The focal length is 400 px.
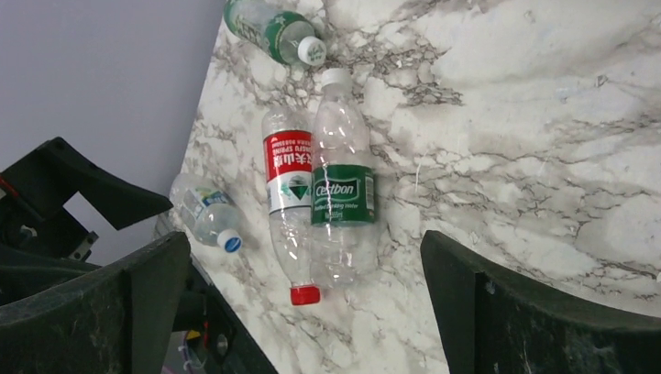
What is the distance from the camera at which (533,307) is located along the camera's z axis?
7.6 cm

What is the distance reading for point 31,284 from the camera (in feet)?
0.877

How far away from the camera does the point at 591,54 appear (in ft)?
0.929

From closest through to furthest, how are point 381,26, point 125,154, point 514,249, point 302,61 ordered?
point 514,249
point 381,26
point 302,61
point 125,154

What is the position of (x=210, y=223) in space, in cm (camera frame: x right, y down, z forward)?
(-17.2, 5.2, 56.4)

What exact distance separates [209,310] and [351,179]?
1.278 ft

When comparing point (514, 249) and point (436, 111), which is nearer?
point (514, 249)

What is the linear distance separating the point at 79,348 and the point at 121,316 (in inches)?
0.66

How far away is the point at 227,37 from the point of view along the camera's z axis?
70.7 cm

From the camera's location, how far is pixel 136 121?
2.444ft

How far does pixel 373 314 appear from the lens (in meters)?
0.400

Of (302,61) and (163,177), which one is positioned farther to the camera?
(163,177)

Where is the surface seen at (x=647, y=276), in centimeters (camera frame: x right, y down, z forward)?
(19.6, 5.5, 24.8)

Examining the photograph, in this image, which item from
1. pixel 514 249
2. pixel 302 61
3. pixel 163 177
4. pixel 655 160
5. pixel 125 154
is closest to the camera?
pixel 655 160

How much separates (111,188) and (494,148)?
0.330 m

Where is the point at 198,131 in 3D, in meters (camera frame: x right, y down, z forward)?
(-0.252, -0.106, 0.751)

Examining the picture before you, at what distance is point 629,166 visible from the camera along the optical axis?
0.260m

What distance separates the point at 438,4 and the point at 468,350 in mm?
361

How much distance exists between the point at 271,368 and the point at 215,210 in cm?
22.9

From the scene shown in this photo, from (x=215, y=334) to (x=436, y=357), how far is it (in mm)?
389

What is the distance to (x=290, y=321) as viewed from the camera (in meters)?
0.495

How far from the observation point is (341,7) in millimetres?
487

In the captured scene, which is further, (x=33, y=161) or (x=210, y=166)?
(x=210, y=166)
